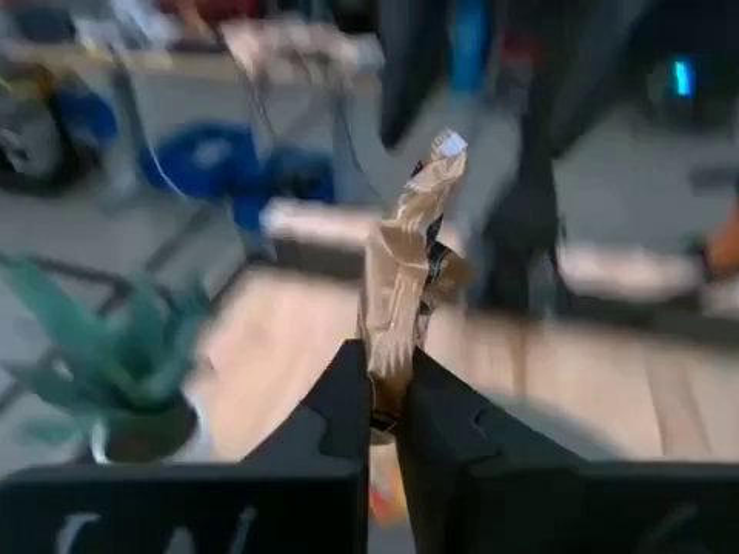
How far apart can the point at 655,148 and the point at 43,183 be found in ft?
12.18

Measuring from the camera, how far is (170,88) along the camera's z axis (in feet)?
11.95

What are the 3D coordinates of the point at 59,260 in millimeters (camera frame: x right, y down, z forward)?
(-1415, -74, 2171)

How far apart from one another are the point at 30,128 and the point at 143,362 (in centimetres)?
274.4

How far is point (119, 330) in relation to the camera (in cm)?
36.5

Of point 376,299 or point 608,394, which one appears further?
point 608,394

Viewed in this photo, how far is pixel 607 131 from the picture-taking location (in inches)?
140.04

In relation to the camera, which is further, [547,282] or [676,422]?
[547,282]

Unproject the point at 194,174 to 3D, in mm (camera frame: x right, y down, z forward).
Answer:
(-919, -536, 2560)

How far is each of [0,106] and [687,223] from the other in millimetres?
3453

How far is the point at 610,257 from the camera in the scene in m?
0.77

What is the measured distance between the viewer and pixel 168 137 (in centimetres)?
276.8

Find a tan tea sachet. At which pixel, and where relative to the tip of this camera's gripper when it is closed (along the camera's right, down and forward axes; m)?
[404, 254], offset (0.004, -0.024, -0.017)

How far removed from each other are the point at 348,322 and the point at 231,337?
0.15 meters

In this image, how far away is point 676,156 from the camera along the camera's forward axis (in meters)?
3.23

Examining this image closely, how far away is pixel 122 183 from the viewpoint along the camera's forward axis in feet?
8.90

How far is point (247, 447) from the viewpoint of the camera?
1.602 ft

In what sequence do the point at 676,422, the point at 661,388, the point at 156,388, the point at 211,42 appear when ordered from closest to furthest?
the point at 156,388 < the point at 676,422 < the point at 661,388 < the point at 211,42
